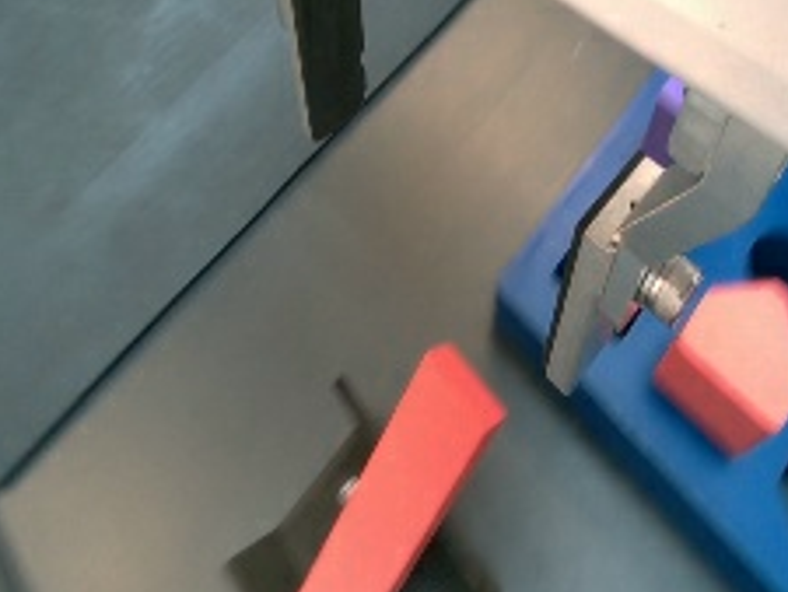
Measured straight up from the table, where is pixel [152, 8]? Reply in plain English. Its height is 9.3 centimeters.
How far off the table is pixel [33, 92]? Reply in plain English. It's 9.7 centimeters up.
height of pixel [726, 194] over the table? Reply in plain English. It's 27.2 centimeters up.
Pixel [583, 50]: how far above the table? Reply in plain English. It's 0.0 centimeters up.
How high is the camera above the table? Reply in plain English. The camera is at 35.6 centimeters.
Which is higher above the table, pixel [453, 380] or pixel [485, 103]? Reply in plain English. It's pixel [453, 380].
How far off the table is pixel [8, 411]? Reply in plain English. It's 2.1 centimeters up.
